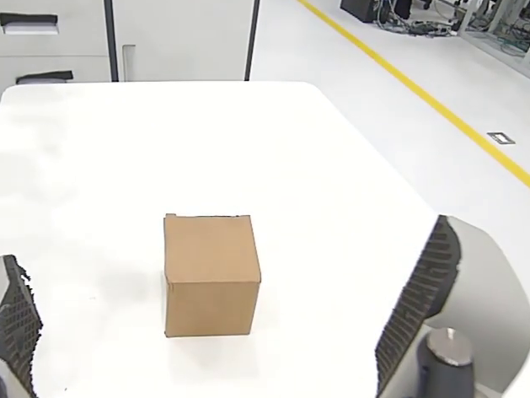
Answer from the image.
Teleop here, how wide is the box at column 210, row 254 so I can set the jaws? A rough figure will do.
8 centimetres
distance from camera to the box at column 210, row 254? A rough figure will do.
35 centimetres
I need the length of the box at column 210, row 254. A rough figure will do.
11 centimetres
